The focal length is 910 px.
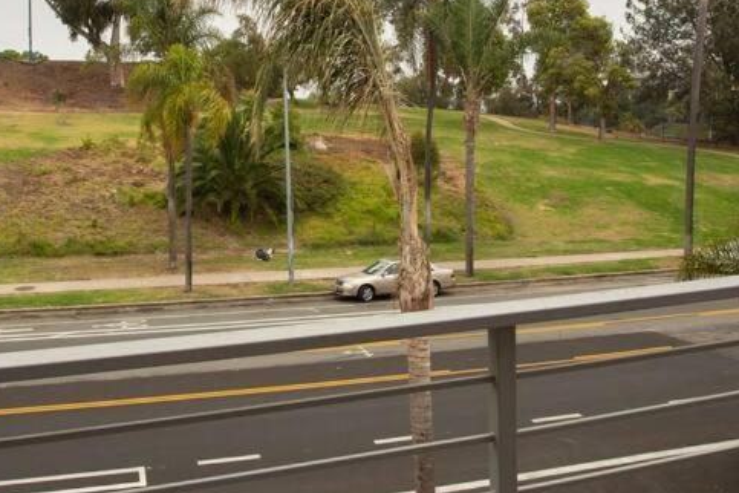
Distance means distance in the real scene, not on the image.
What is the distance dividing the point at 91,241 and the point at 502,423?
28944 mm

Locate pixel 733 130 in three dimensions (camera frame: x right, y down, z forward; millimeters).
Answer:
(25786, -8364, 66539)

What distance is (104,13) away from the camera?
55287mm

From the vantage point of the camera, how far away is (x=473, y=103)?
951 inches

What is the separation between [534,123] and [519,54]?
45.6m

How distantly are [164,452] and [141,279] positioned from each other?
49.7 ft

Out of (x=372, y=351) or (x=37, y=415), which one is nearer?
(x=37, y=415)

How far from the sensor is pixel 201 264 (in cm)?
2908

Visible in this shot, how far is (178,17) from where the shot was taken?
23.6 metres

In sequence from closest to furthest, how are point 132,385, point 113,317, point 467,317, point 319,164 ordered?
point 467,317 → point 132,385 → point 113,317 → point 319,164

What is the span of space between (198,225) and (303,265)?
17.8ft

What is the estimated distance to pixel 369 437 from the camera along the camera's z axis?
12.7 m

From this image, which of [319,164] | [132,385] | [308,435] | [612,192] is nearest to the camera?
[308,435]

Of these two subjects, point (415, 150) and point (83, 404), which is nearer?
point (83, 404)

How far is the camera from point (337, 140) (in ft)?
134

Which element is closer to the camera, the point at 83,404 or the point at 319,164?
the point at 83,404

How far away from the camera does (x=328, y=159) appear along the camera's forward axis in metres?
37.5

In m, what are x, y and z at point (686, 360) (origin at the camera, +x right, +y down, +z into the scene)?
(5.59, 1.97, 17.04)

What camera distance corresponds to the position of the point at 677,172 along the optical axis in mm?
49178

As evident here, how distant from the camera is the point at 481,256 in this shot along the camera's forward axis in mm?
31351

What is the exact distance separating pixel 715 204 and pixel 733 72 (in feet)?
87.8

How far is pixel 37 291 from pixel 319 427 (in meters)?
13.9

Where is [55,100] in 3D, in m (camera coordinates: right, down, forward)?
(-18.73, -8.68, 52.61)
